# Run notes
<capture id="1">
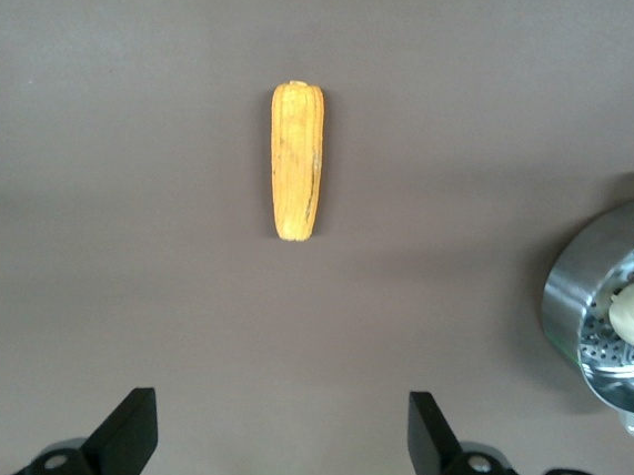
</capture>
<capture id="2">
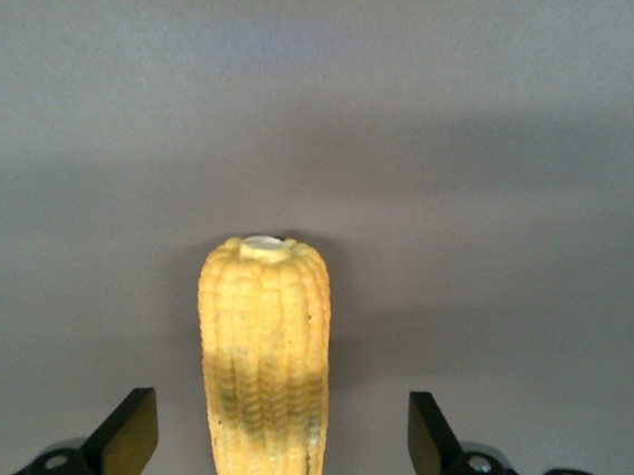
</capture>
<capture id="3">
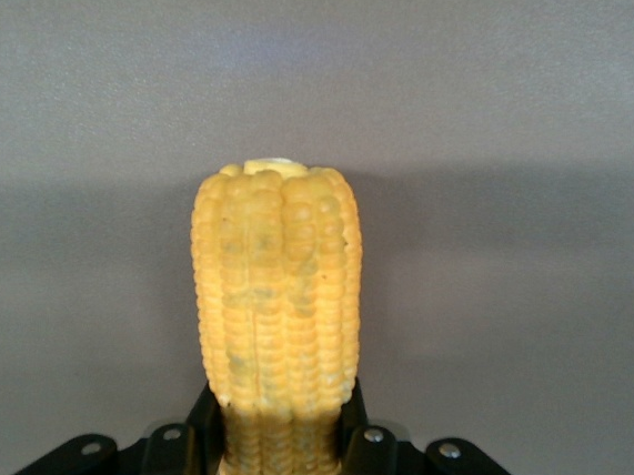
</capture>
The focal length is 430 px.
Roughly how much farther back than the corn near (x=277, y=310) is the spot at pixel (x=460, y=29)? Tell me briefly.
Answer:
Around 26 millimetres, I think.
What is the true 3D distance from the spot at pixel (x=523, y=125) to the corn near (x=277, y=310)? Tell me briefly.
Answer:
It comes to 105 millimetres.
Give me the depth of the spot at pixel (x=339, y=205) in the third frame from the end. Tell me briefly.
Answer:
Maybe 471 millimetres.
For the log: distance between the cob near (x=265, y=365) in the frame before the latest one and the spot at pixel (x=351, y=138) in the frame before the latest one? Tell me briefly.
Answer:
About 91 millimetres apart.
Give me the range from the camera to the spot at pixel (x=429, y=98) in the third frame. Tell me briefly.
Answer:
I'd estimate 145 millimetres.
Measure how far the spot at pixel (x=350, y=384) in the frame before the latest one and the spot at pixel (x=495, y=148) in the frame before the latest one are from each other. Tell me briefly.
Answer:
That's roughly 123 millimetres.
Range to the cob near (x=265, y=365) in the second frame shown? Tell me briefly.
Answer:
Roughly 146 millimetres.
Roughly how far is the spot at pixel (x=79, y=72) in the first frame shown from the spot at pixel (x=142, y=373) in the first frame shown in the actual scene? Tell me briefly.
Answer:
My estimate is 353 millimetres.
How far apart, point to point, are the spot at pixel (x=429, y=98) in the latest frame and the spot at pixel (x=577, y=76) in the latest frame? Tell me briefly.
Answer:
Looks like 50 millimetres.
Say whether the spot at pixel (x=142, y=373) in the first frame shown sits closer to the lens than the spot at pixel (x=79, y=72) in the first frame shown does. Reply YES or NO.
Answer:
NO
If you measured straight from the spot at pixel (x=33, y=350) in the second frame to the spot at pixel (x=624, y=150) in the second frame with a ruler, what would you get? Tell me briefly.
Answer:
It's about 270 millimetres.
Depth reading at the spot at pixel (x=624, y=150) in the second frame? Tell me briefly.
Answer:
It's roughly 172 millimetres from the lens.
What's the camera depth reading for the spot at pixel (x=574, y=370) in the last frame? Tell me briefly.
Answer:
The depth is 167 millimetres.
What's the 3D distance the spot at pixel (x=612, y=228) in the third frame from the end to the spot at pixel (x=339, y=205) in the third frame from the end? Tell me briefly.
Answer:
My estimate is 290 millimetres.
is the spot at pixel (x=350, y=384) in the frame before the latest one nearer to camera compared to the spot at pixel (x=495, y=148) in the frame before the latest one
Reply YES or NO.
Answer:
NO
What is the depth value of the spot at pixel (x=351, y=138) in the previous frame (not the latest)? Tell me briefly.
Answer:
Around 169 millimetres.
